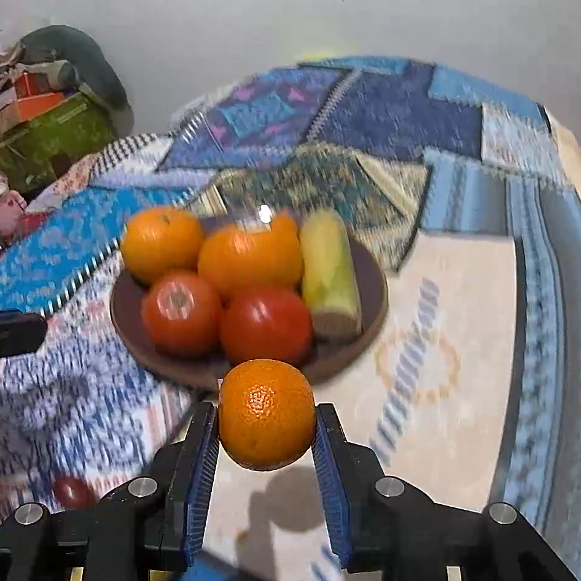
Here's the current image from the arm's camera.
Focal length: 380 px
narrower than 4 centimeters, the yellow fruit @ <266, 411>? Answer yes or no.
Yes.
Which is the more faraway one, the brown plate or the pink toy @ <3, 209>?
pink toy
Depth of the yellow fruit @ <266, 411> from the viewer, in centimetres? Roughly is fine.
10
